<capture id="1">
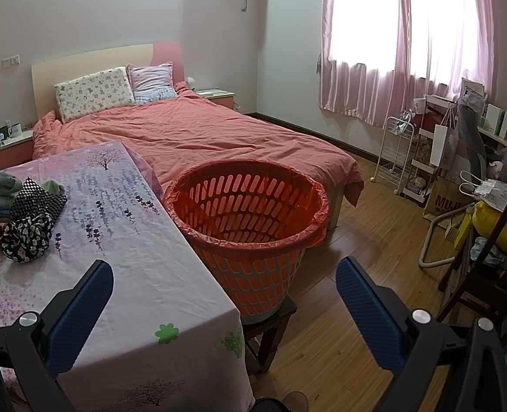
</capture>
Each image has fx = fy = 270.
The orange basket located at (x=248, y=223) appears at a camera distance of 0.63m.
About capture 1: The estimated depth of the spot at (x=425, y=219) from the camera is 1.64m.
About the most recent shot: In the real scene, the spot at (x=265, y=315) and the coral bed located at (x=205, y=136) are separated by 1.16m, point to point.
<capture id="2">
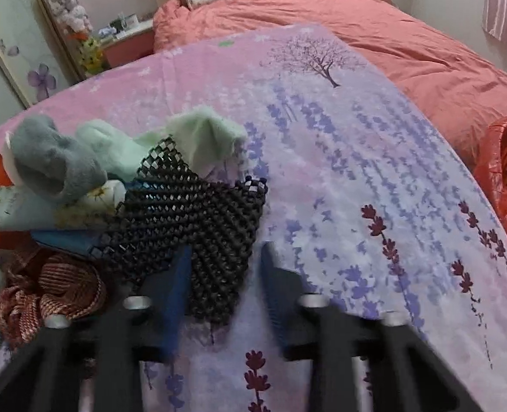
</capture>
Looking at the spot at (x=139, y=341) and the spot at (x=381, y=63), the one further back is the spot at (x=381, y=63).
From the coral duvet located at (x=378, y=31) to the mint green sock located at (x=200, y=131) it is 1.17m.
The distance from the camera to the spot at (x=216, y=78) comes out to 0.25m.
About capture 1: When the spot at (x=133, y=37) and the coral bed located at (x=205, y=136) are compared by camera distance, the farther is the spot at (x=133, y=37).
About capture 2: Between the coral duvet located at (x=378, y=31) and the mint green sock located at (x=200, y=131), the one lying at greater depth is the coral duvet.
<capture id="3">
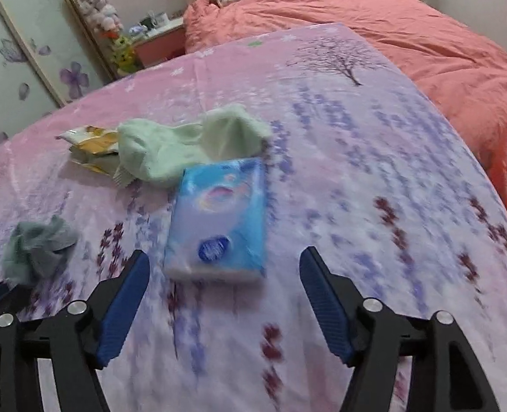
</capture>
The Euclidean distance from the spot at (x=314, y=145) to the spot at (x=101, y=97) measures 0.34m.
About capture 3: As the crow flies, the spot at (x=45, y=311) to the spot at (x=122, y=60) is 2.17m.
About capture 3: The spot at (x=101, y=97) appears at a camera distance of 0.34m.
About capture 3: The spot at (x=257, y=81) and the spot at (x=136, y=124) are 0.13m apart.
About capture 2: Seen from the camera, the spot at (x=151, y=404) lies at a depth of 0.09m.
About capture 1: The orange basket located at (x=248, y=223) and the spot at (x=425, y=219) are 1.61m apart.
